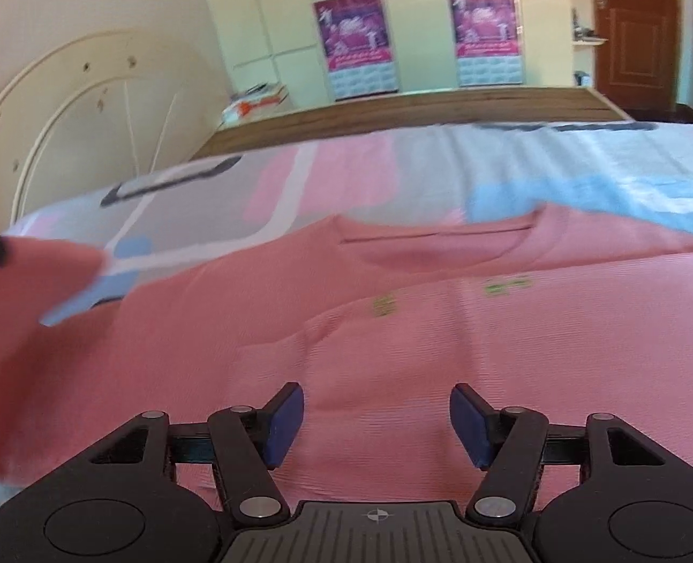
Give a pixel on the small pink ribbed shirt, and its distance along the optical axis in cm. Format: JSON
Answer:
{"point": [512, 332], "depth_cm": 19.7}
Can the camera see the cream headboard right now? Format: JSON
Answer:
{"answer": true}
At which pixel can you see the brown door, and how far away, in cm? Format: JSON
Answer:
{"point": [638, 10], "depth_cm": 176.8}
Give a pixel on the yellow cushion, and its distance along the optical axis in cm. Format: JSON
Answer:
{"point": null, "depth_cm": null}
